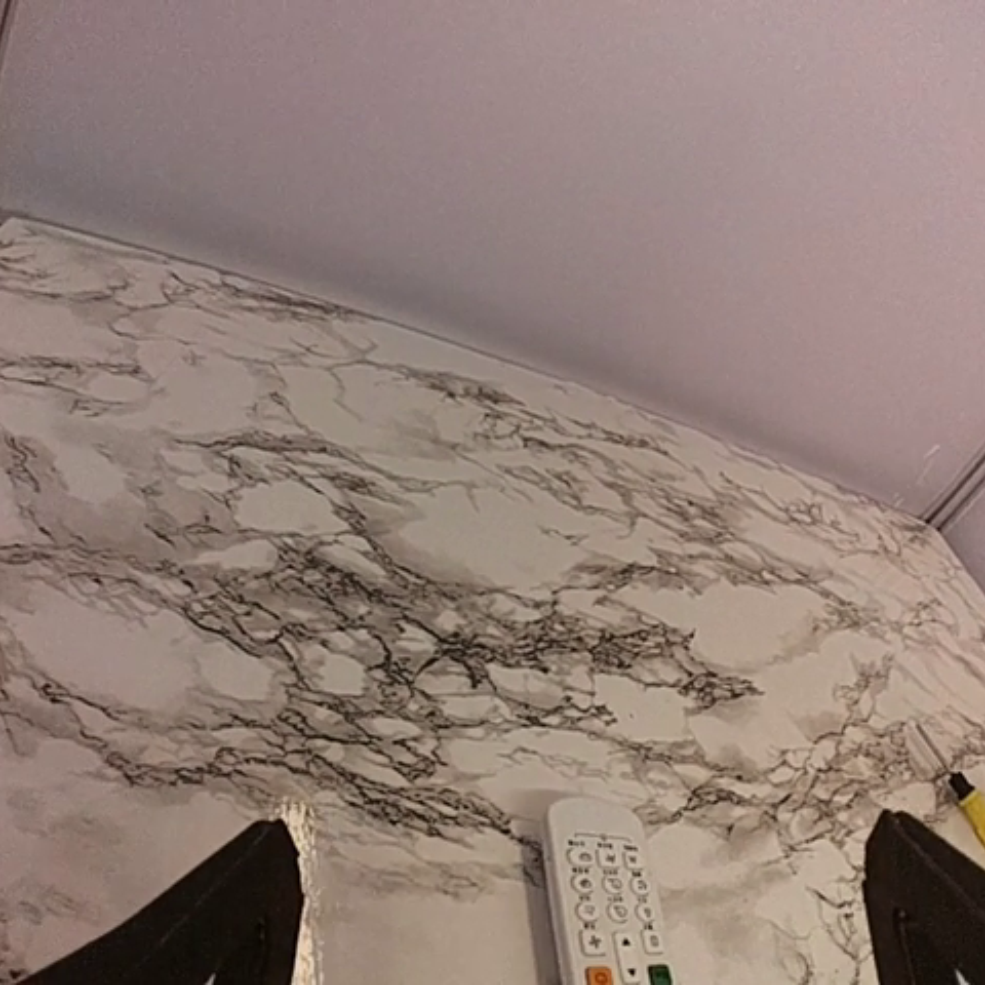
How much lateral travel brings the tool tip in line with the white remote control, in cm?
1.0cm right
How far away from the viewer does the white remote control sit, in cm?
22.5cm
